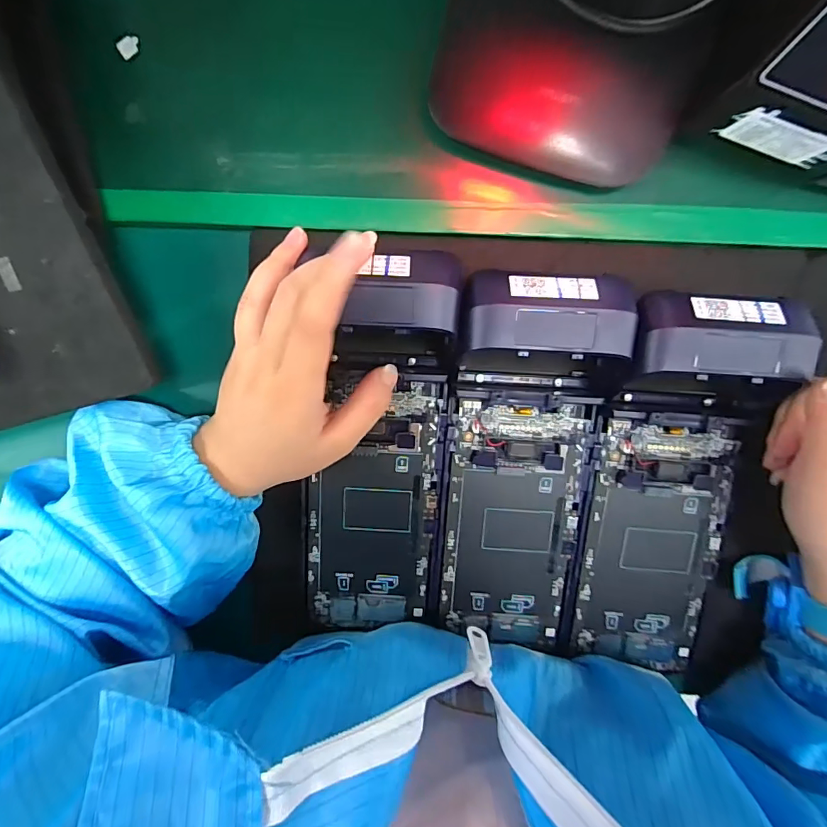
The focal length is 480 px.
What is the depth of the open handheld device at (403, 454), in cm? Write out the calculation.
Endpoints: (396, 252), (359, 628)
Actual size ≈ 21.4 cm
Apparent size = √((396 - 359)² + (628 - 252)²) = 378 px
Distance = focal length × actual size / apparent size = 480 × 21.4 / 378 = 27.2 cm
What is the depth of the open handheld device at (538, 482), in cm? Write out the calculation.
Endpoints: (557, 273), (506, 641)
Actual size ≈ 19.6 cm
Apparent size = √((557 - 506)² + (641 - 273)²) = 372 px
Distance = focal length × actual size / apparent size = 480 × 19.6 / 372 = 25.3 cm
